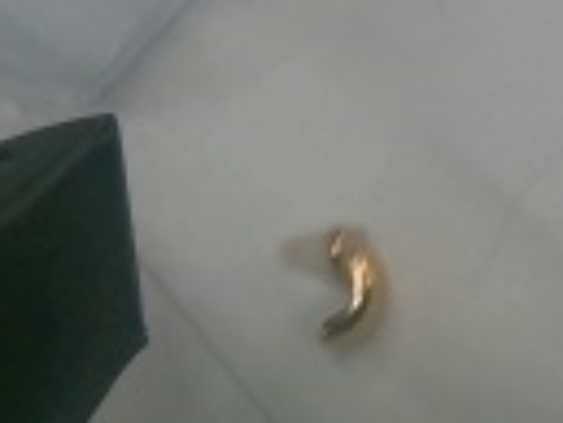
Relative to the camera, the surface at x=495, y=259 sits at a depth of twelve centimetres.
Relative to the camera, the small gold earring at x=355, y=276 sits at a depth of twelve centimetres.
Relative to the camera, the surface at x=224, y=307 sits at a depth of thirteen centimetres.
